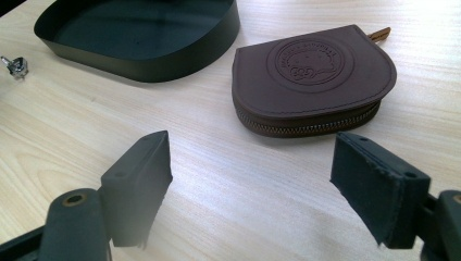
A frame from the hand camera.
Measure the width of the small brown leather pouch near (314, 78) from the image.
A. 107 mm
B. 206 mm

A.

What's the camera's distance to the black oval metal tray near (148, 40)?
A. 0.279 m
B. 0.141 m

A.

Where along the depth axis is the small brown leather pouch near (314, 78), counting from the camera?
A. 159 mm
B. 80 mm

A.

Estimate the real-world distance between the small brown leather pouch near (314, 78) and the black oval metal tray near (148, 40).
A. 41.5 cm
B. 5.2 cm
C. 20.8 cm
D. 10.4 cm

C.

